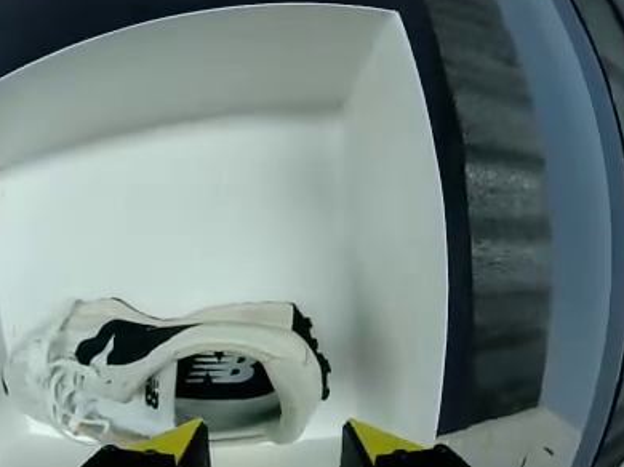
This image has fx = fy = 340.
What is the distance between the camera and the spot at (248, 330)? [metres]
Maybe 0.21 metres.

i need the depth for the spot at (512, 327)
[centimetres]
The depth is 30 centimetres.

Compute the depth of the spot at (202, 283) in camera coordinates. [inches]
Estimated at 10 inches.

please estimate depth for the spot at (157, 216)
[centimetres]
The spot at (157, 216) sits about 26 centimetres away.

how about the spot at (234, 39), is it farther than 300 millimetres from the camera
No.

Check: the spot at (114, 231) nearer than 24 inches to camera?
Yes.

